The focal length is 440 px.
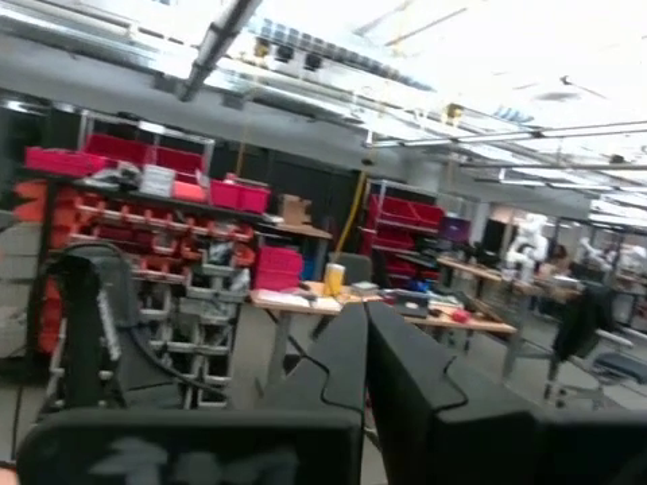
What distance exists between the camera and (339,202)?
5.40 metres

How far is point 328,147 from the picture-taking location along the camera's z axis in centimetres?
536.8

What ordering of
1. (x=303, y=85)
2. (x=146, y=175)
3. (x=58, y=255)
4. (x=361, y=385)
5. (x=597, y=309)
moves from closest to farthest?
(x=361, y=385), (x=58, y=255), (x=146, y=175), (x=597, y=309), (x=303, y=85)

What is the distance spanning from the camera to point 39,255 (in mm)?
2272

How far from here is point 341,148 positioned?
5408 millimetres

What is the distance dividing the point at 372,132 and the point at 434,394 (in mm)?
5554

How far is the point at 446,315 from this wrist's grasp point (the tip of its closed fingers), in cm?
286.7

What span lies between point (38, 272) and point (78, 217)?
0.44 metres

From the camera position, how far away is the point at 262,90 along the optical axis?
16.773ft

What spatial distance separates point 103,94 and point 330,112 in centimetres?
265.2

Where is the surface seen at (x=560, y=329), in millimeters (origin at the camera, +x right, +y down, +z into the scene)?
(2159, 794, 3975)

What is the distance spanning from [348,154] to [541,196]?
250.5cm

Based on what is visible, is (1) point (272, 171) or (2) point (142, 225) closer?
(2) point (142, 225)

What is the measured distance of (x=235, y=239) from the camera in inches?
89.79

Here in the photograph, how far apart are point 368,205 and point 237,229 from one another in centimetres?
335.5

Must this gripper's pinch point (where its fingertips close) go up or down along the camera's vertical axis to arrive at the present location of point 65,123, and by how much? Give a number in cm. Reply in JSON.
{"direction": "up", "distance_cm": 118.3}

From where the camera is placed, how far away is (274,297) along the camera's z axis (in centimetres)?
242.8

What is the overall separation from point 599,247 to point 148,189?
5.36 metres

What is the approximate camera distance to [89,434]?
0.115 feet

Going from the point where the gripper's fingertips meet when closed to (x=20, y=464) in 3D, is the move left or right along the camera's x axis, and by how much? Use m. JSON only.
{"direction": "left", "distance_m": 0.035}

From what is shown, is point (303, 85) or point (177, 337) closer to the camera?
point (177, 337)

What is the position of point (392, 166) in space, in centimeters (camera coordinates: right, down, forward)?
(87.6, -96.2, 553.6)

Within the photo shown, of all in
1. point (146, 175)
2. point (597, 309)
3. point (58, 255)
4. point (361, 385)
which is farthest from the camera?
point (597, 309)

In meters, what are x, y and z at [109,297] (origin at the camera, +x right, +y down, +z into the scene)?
(-0.256, 0.065, 0.518)

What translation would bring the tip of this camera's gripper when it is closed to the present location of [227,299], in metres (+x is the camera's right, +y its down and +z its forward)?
(-0.508, 0.277, 2.143)

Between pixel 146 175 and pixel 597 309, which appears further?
pixel 597 309

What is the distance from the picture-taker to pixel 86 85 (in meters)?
4.96
